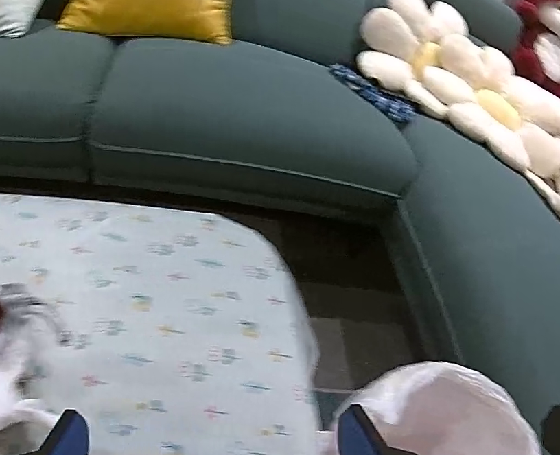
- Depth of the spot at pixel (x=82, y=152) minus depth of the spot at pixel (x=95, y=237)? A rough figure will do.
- ~0.36 m.
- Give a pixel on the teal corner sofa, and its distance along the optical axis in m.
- (x=243, y=128), 0.81 m
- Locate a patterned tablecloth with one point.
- (x=182, y=334)
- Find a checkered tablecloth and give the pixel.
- Checkered tablecloth not found.
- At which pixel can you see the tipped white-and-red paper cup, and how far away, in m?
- Tipped white-and-red paper cup not found.
